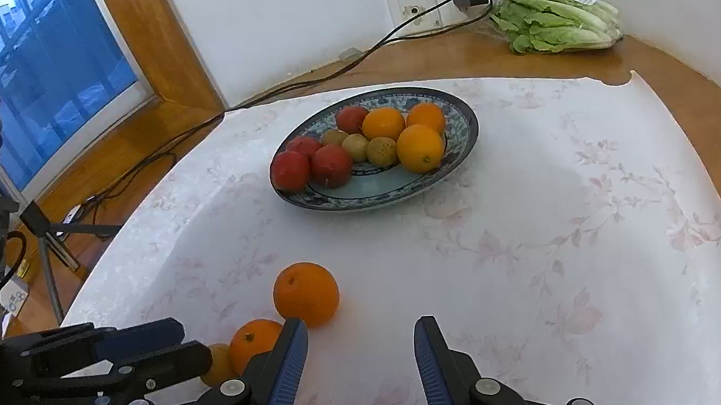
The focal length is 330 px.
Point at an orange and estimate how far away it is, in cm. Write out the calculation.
Position in the image: (304, 288)
Opposite edges: (275, 281), (338, 305)
Span in the image = √((338 - 275)² + (305 - 281)²) = 67 px
Physical span ≈ 3.5 cm
Depth = focal length × physical span / span in the image = 330 × 3.5 / 67 = 17.2 cm
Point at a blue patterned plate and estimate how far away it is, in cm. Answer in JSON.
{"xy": [372, 188], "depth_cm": 23.6}
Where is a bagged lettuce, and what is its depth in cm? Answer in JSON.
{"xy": [540, 23], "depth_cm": 32.7}
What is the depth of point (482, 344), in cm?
14.7
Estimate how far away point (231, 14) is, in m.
0.405
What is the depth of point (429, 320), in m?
0.113
